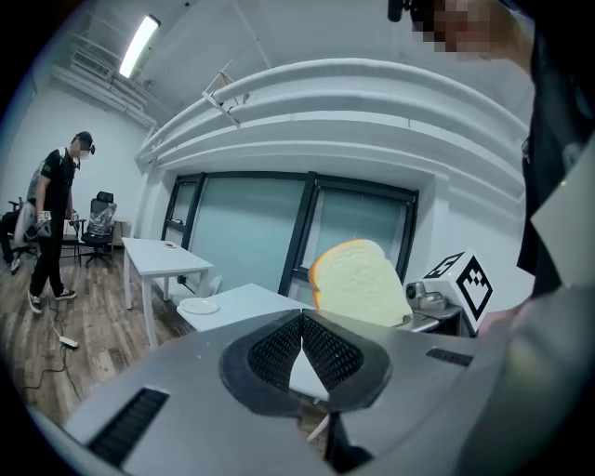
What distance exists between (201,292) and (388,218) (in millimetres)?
1712

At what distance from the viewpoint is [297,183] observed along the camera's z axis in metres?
1.284

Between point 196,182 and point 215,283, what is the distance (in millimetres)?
1511

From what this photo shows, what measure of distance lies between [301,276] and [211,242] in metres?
1.239

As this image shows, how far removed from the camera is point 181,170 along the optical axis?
171.5 centimetres

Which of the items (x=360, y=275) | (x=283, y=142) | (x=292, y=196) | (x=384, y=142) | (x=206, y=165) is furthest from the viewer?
(x=206, y=165)

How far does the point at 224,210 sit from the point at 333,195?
126.2 centimetres

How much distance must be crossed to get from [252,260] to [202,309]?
34.18 inches

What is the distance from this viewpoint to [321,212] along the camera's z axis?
119.7 cm

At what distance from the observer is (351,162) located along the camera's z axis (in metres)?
0.871

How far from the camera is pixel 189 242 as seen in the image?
5.695 feet

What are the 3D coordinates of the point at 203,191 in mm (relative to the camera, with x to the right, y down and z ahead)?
(-1396, -704, 1740)

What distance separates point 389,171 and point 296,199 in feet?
2.630

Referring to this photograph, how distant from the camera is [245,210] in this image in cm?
145.1

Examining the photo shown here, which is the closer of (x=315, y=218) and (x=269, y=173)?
(x=315, y=218)

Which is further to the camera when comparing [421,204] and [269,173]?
[269,173]

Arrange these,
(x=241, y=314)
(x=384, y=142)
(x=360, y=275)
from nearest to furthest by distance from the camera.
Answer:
(x=360, y=275), (x=241, y=314), (x=384, y=142)

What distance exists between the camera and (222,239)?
153.1cm

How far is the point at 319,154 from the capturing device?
0.898 m

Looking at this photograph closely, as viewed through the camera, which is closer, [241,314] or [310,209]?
[241,314]

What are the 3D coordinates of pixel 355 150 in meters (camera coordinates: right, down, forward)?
(0.378, -0.606, 0.818)

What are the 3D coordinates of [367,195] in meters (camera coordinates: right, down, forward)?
(0.555, -0.359, 1.053)

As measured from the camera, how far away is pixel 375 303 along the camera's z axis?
127 millimetres
